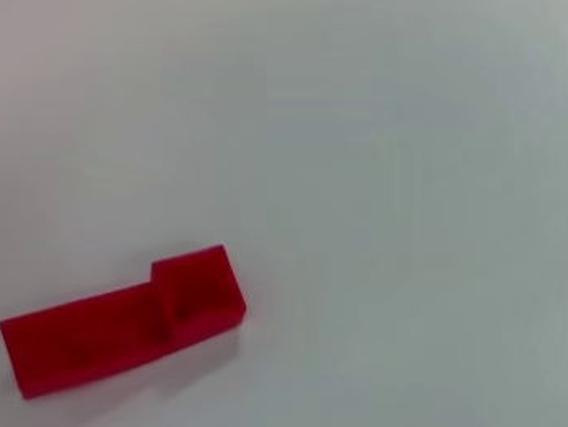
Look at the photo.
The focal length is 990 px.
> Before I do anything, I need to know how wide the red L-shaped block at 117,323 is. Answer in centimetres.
1.7 cm, roughly.
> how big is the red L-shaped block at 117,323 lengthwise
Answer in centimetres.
About 4.9 cm, I think.
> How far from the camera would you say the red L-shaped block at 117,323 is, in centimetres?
The camera is 20.9 cm from the red L-shaped block at 117,323.
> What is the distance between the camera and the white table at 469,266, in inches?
That's 8.4 in.
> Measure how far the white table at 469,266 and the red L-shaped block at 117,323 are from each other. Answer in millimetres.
Looks like 76 mm.
